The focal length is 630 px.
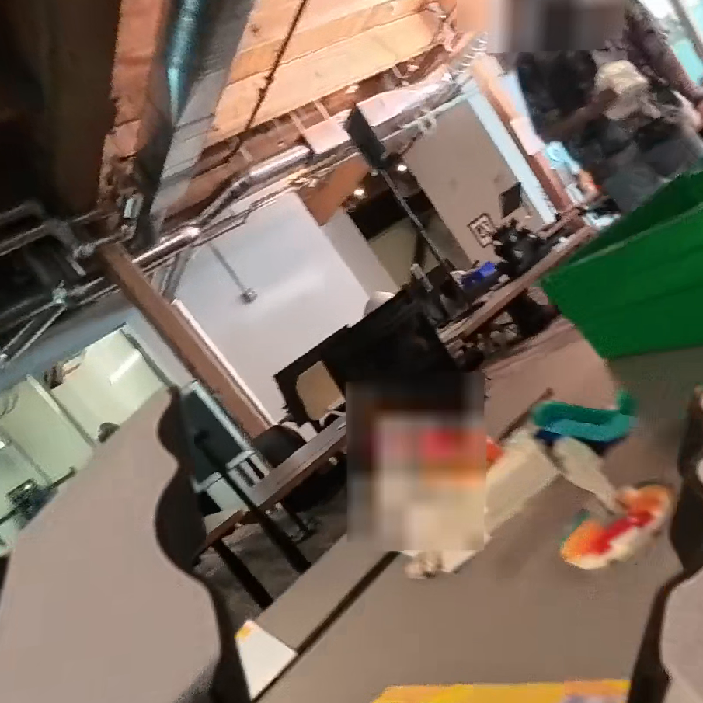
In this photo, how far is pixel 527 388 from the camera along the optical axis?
0.690 meters

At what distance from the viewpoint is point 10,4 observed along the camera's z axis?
3.935 meters

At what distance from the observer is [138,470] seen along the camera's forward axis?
0.346ft

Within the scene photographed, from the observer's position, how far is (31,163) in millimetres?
5150
